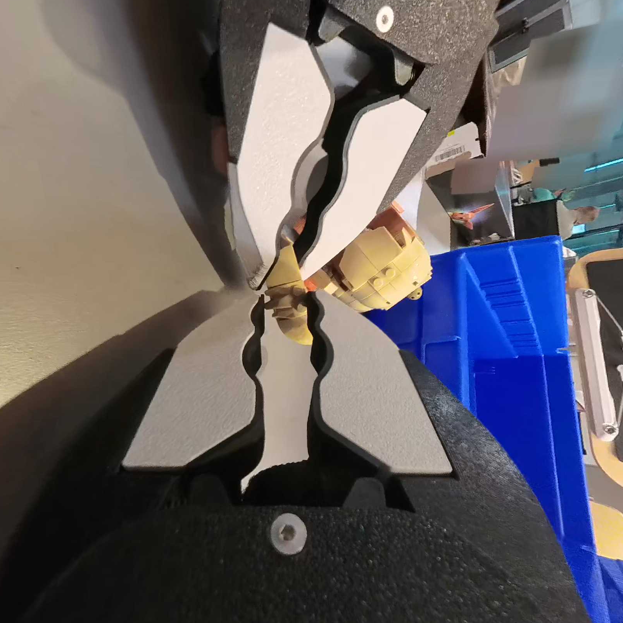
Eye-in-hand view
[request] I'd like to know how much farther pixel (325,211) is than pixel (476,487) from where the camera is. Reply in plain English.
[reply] Relative to the camera, pixel (325,211) is deeper than pixel (476,487) by 69 mm.
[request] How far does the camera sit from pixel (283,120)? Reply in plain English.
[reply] In camera coordinates, pixel (283,120) has a depth of 108 mm.
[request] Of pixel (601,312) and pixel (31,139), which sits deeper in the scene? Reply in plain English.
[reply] Between pixel (601,312) and pixel (31,139), the more distant from the lens is pixel (601,312).
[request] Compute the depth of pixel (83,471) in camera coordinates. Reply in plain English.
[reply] Along the camera's viewing axis, pixel (83,471) is 57 mm out.
